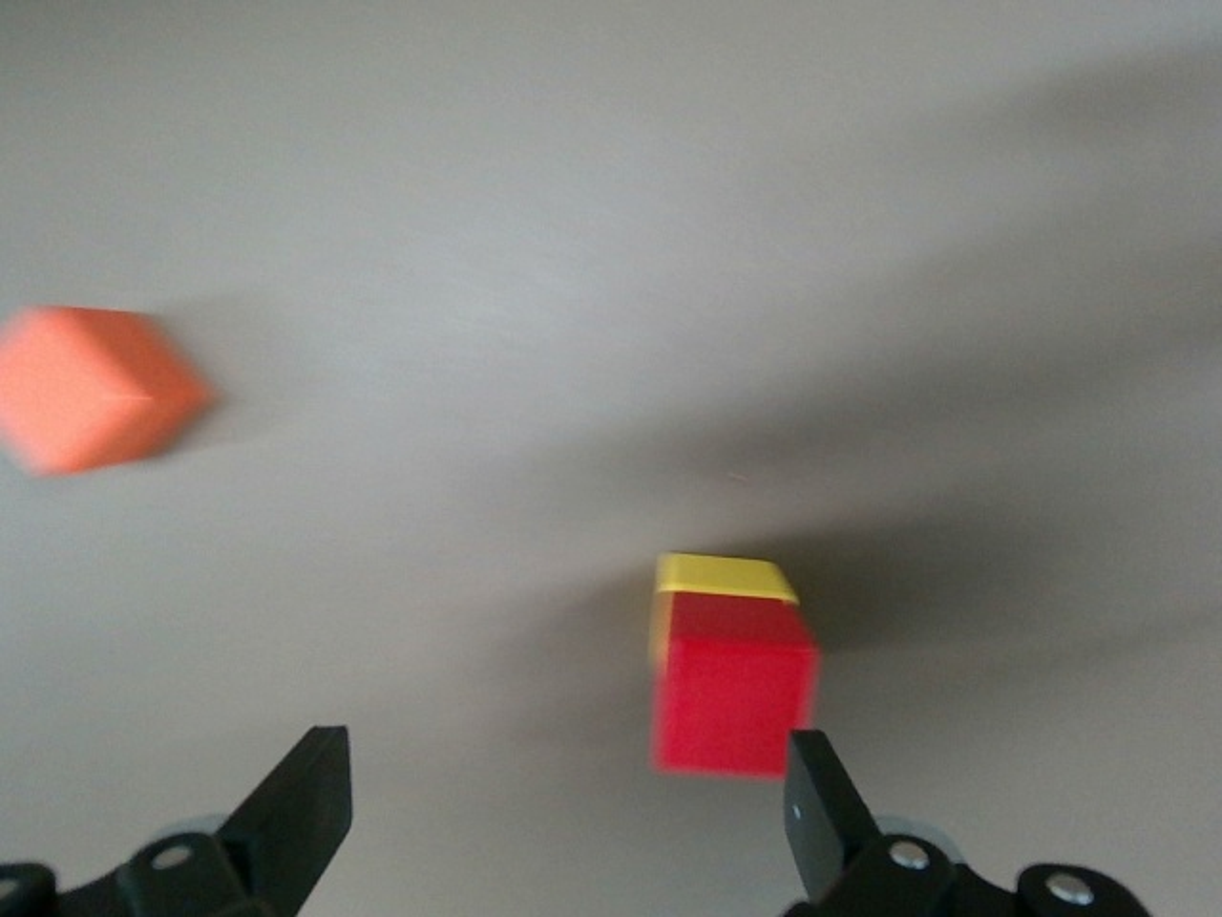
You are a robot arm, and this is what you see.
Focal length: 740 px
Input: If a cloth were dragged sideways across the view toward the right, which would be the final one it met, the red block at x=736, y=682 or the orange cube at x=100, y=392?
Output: the red block
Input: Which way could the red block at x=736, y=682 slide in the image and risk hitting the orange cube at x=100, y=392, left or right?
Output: left
